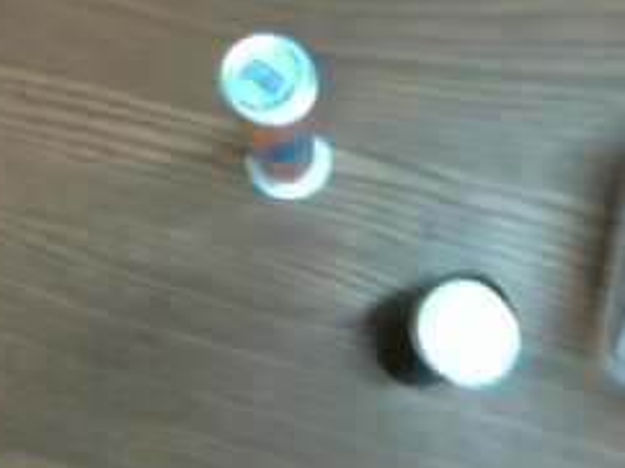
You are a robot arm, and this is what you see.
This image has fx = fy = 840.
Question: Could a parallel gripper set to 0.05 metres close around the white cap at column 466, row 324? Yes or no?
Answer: Yes.

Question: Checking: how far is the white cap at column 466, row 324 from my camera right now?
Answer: It's 0.258 metres away.

